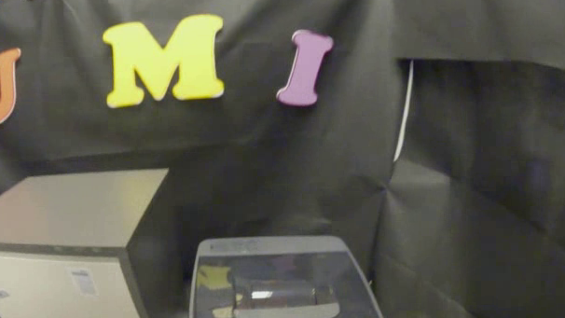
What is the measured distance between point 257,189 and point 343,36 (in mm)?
551

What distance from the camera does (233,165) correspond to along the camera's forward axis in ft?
2.660

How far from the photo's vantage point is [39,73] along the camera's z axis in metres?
0.609

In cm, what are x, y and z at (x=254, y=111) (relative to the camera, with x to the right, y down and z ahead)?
(-7.1, -14.3, 77.0)

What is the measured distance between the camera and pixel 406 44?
0.751 m

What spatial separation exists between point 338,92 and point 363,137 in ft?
0.533

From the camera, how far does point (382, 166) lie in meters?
0.876

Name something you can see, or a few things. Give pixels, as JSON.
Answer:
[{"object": "washing machine", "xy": [283, 288]}]

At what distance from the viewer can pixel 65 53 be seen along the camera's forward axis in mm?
613

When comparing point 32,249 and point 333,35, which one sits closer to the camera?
point 32,249

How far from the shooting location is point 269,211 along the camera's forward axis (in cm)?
88.0

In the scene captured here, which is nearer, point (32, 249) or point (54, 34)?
point (32, 249)

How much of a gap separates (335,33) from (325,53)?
7.5cm

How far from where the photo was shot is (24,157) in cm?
67.3

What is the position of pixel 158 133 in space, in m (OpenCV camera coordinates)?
(-0.322, -0.087, 0.743)

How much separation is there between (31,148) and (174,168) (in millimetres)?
482

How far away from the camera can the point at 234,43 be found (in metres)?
0.700
